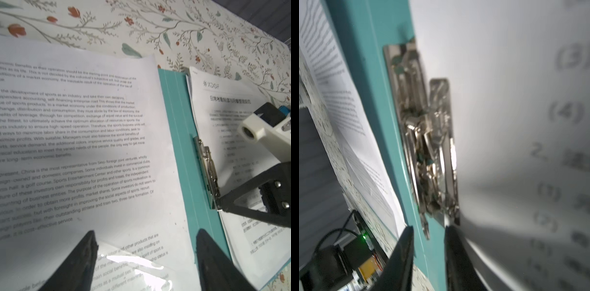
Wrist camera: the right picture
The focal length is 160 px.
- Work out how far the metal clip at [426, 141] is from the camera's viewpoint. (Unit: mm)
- It's 74 millimetres away.
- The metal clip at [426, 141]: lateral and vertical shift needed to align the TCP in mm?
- Translate 0 millimetres left and 54 millimetres up.
